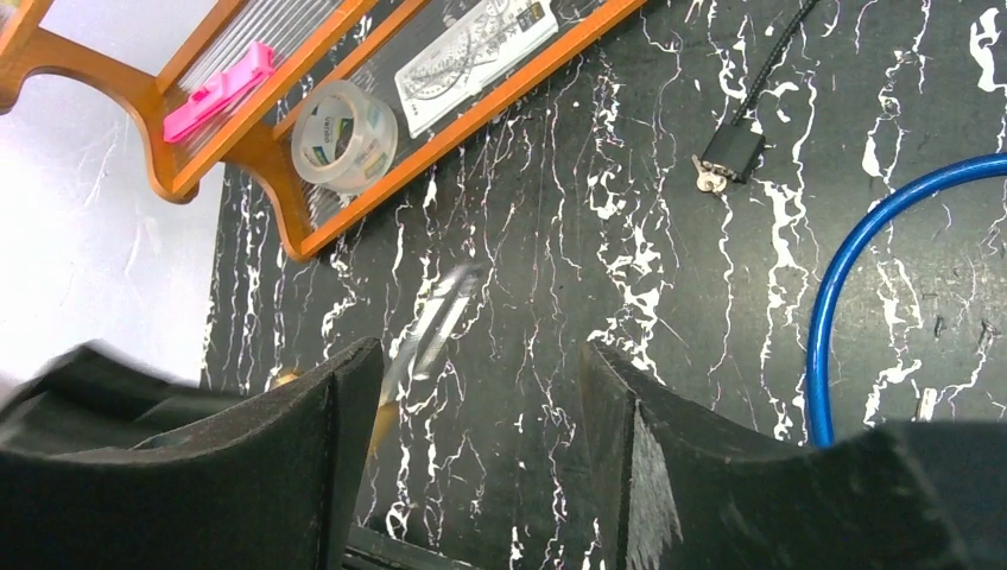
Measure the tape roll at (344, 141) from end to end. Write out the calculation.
Physical size ≈ 10.2 cm
Opposite edges: (328, 188), (361, 90)
Size in pixels = √((361 - 328)² + (188 - 90)²) = 103 px
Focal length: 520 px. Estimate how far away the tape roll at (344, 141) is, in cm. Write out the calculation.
Distance = focal length · physical size / size in pixels = 520 · 10.2 / 103 = 51.5 cm
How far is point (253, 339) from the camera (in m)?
0.652
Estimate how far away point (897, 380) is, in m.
0.316
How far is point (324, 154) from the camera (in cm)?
54.6
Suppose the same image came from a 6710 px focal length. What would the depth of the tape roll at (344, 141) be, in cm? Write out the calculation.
Distance = focal length · physical size / size in pixels = 6710 · 10.2 / 103 = 664.5 cm
